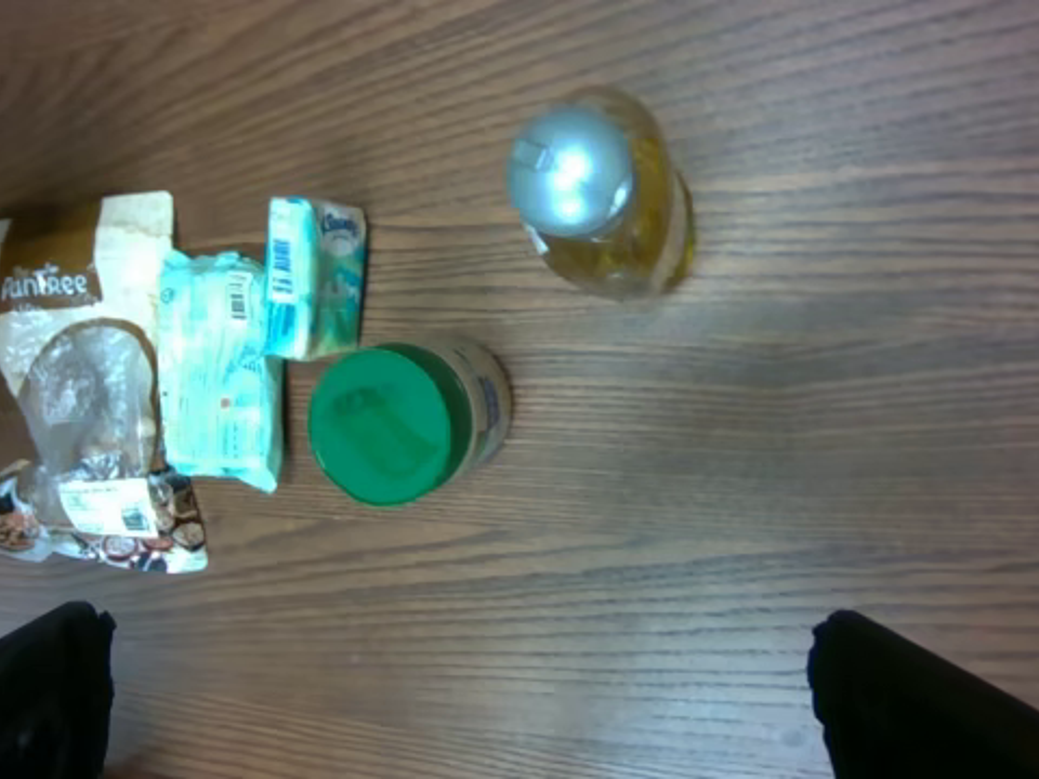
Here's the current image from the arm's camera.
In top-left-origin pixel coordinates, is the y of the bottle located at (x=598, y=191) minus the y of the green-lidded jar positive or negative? negative
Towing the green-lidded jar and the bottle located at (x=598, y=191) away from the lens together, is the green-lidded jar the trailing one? no
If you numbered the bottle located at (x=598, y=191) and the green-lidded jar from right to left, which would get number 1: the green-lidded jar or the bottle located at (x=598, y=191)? the bottle
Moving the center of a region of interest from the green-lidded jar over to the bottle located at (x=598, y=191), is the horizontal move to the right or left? right
